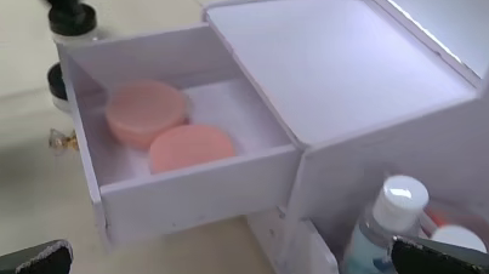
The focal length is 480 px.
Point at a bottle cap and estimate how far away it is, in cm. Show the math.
Position in the image: (403, 197)
Opposite edges: (387, 229), (413, 178)
Size in the image = sqrt((413 - 387)**2 + (229 - 178)**2) = 57 px
Real size ~ 2.9 cm
Depth = focal length * real size / size in the image = 480 * 2.9 / 57 = 24.4 cm
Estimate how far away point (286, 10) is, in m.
0.349
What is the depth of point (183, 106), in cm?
32.1
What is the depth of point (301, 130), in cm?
26.4
